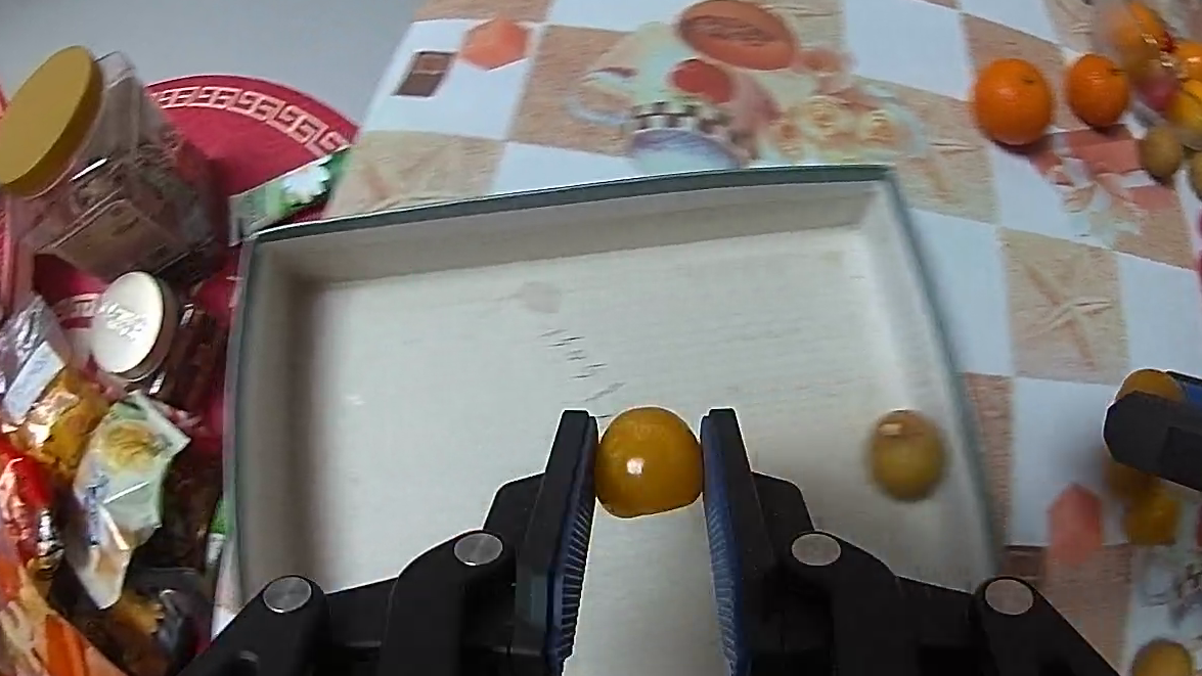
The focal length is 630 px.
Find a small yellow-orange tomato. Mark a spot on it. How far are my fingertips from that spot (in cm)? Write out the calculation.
Where the fingertips would meet: at (648, 430), depth ≈ 13.1 cm
Small yellow-orange tomato: at (649, 461), depth ≈ 11.1 cm
Ahead = object depth − fingertip depth = 11.1 − 13.1 = -2.0 cm
Right of the fingertips ≈ 0.0 cm
Down from the fingertips ≈ 0.1 cm
Straight-line distance = √(ahead² + right² + down²) = √((-2.0)² + 0.0² + 0.1²) = 2.0 cm
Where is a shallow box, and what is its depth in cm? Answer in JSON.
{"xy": [439, 345], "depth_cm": 19.5}
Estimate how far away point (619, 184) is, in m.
0.187
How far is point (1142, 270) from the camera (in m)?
0.227
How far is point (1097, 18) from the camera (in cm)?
26.2
